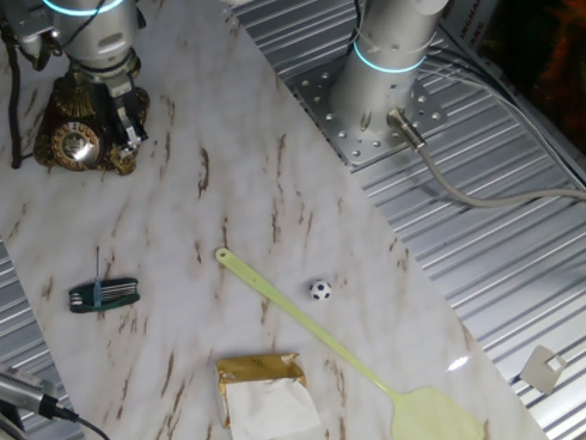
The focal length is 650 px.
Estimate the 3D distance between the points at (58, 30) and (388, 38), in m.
0.55
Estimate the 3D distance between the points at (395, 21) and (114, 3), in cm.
49.7
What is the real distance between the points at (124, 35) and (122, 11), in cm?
3.3
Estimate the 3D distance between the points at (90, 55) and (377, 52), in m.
0.53
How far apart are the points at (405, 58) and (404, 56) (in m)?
0.005
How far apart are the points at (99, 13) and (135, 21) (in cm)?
6.6
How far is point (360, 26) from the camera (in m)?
1.07
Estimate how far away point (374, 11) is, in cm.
101.4
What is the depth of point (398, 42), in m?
1.03
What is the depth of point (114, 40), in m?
0.72
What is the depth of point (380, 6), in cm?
99.8
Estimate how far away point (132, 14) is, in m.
0.72
